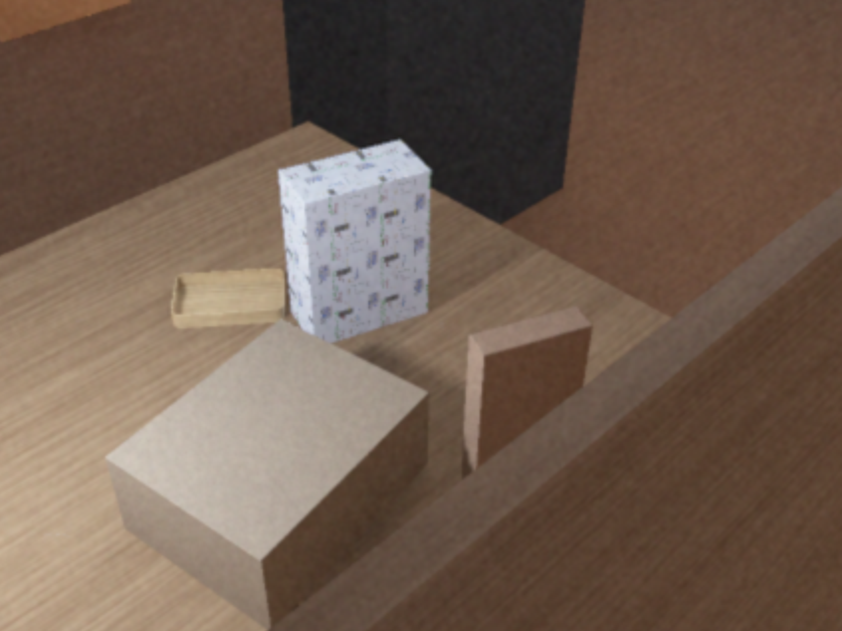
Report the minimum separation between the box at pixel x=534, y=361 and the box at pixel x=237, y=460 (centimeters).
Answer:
3.5 cm
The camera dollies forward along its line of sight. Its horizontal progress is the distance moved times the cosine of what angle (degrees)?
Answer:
40°
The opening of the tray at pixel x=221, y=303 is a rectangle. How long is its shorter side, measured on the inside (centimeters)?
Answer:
7.7 cm
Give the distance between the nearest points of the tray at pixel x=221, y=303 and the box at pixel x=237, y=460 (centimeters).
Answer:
11.3 cm
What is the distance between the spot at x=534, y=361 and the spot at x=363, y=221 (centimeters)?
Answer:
26.9 cm
